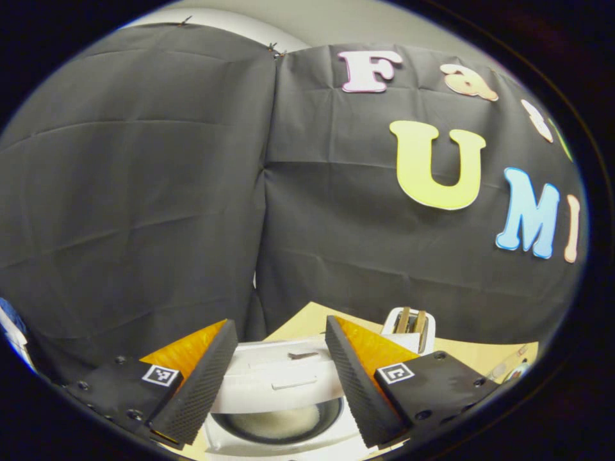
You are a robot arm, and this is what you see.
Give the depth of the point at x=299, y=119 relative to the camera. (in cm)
66.9
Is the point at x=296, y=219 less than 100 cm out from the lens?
yes
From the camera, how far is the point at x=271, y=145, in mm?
744
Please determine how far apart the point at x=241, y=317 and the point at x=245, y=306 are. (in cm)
6.7
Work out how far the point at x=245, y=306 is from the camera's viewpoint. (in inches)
31.9
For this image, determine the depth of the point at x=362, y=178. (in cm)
62.2
